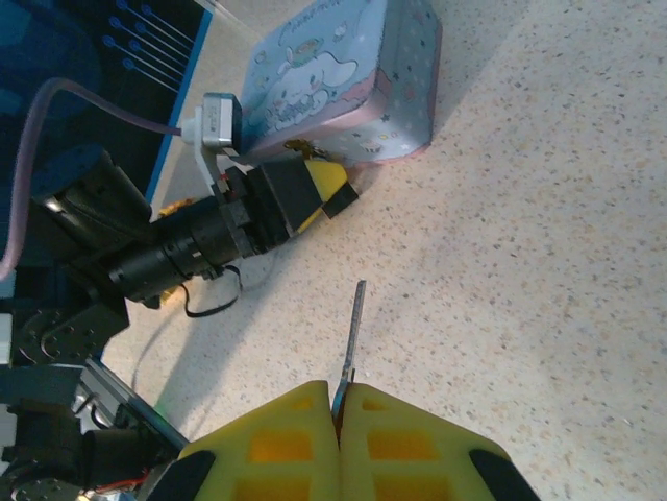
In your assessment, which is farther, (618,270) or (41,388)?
(41,388)

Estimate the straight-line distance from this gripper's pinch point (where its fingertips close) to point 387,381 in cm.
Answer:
19.7

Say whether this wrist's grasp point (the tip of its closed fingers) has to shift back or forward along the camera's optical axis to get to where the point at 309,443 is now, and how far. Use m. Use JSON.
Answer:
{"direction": "back", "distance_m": 0.024}

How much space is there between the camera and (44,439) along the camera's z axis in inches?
14.92

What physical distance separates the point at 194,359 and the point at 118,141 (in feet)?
1.571

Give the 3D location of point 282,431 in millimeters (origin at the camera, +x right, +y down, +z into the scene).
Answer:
(-9, 31, 71)

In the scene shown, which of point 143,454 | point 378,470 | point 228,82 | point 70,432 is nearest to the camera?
point 378,470

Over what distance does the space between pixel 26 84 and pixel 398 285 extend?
68.9cm

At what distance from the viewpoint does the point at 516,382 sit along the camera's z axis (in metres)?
0.223

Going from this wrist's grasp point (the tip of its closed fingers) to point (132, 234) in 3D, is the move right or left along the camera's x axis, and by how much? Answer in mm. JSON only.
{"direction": "left", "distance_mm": 145}

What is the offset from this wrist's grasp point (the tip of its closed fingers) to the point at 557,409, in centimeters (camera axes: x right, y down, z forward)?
(11.2, 4.4, 11.3)

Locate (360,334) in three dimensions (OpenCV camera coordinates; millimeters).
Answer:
(19, 60, 307)

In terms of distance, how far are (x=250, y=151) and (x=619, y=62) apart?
0.869 feet

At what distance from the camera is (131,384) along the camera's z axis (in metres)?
0.555

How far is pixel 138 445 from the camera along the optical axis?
446mm

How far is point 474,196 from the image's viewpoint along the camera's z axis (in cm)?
27.3

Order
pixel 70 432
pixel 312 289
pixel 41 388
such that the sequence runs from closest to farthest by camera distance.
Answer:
pixel 312 289
pixel 70 432
pixel 41 388

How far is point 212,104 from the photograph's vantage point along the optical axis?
1.036 ft

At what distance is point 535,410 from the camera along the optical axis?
21.2cm

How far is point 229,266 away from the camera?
44.8 cm

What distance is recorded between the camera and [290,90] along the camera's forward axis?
13.08 inches

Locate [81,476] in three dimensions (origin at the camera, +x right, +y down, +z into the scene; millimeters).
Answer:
(-247, 216, 394)

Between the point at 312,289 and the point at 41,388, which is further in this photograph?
the point at 41,388

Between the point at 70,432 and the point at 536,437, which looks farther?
the point at 70,432

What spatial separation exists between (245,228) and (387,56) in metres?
0.152

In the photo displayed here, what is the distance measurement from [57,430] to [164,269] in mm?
225

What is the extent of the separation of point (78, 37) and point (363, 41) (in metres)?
0.635
